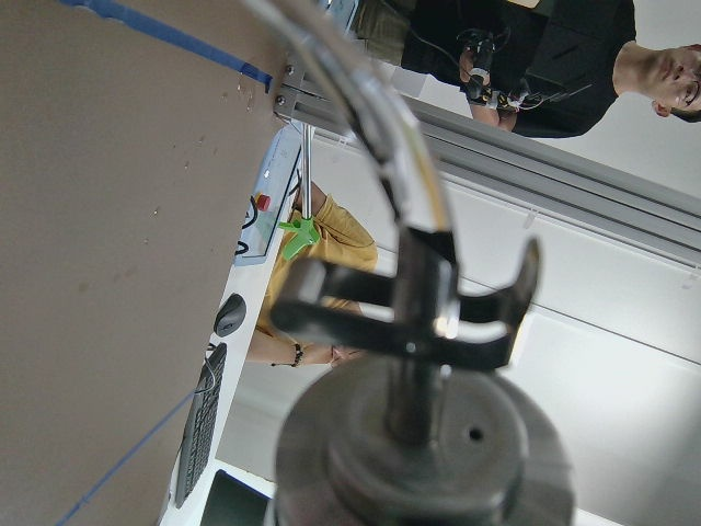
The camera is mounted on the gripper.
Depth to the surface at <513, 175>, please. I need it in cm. 52.7 cm
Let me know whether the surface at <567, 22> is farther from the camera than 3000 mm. no
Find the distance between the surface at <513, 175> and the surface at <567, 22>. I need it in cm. 88.4 cm
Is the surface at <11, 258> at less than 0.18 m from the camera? no
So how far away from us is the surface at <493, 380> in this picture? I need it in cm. 17.5 cm
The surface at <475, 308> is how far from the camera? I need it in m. 0.157 m
